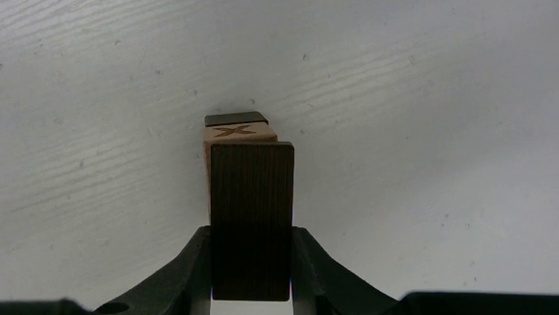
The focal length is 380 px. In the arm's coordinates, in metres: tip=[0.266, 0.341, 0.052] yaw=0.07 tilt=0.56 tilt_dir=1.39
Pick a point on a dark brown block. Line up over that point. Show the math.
Dark brown block: at (252, 173)
Where the gripper would land: (255, 224)
Error right in the picture ≈ -0.002 m
Error up in the picture ≈ 0.024 m
Picture right, in the arm's axes = (cos(yaw), sin(yaw)) = (cos(0.07), sin(0.07)) = (0.998, 0.070)
Picture up, in the arm's axes = (-sin(yaw), cos(yaw)) = (-0.070, 0.998)
Move = error right × picture right + error up × picture up = -0.002 × (0.998, 0.070) + 0.024 × (-0.070, 0.998) = (-0.004, 0.024) m
Target = tip + move = (0.266, 0.341) + (-0.004, 0.024) = (0.262, 0.365) m
Length of the move = √((-0.004)² + 0.024²) = 0.024 m
Lined up before moving (within 0.02 m)? 0.024 ≥ 0.02, so no
